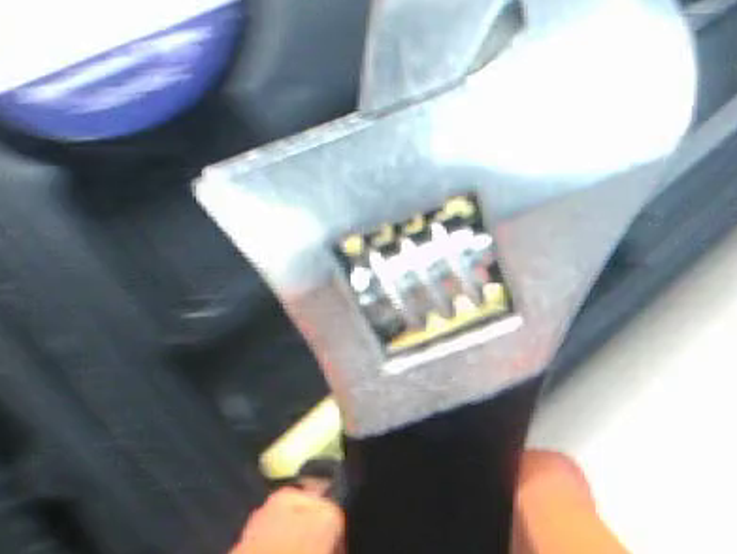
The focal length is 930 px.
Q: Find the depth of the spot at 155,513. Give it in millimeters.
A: Approx. 199 mm
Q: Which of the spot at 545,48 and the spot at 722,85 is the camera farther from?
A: The spot at 722,85
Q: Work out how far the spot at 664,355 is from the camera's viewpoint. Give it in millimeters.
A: Approx. 247 mm
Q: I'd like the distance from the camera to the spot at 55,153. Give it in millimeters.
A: Approx. 199 mm
